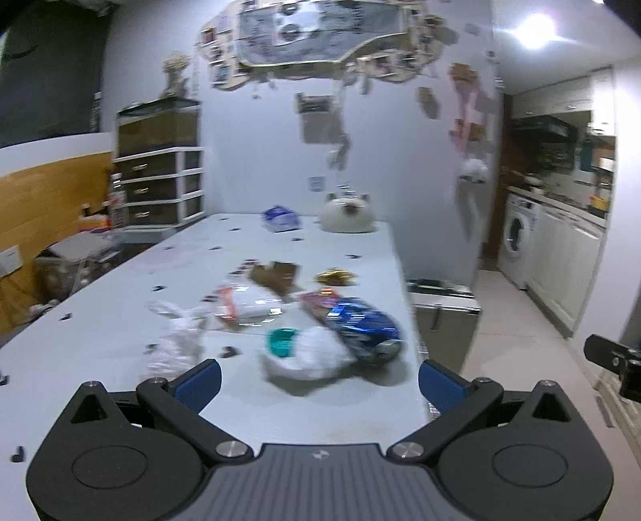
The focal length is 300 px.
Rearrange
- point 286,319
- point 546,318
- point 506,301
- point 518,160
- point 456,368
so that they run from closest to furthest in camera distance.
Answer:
1. point 286,319
2. point 456,368
3. point 546,318
4. point 506,301
5. point 518,160

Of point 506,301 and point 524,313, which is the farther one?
point 506,301

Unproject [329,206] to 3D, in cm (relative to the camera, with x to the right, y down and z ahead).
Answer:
(3.1, -27.2, 92.0)

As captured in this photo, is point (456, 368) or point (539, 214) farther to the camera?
point (539, 214)

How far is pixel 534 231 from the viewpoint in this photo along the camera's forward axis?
6.900 ft

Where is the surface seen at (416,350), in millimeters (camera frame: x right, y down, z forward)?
(135, 80, 401)

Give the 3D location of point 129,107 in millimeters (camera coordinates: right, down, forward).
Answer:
(-743, -725, 821)

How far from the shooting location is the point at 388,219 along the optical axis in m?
1.09

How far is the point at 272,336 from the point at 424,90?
1006mm

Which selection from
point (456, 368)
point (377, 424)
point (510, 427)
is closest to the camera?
point (510, 427)

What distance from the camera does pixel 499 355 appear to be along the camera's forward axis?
5.089 ft

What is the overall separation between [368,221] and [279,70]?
679 mm

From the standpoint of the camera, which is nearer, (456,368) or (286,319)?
(286,319)

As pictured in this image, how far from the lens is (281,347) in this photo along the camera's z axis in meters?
0.38

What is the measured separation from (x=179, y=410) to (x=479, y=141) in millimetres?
1185

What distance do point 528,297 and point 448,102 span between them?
212.4 centimetres

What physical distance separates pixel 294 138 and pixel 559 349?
2063 millimetres

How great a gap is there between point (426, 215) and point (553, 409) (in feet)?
3.58

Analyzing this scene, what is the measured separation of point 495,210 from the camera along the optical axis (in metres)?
2.78

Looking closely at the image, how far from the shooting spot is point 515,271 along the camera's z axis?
2.44m

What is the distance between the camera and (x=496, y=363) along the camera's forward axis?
148.1 cm

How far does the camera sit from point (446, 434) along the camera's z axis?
0.216 feet

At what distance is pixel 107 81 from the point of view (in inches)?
36.08
